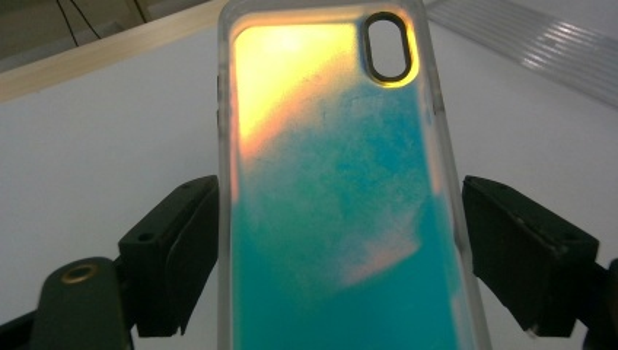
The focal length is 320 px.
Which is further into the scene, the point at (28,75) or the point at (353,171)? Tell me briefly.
My answer is the point at (28,75).
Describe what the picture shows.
A phone case with a teal and yellow-orange back and a clear border is between two black gripper fingers, above a white surface.
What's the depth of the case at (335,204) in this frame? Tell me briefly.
Maybe 8.4 cm.
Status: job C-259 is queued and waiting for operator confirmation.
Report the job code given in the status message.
The job code is C-259.
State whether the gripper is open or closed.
The gripper is open, with its two fingers spread apart on either side of the phone case.
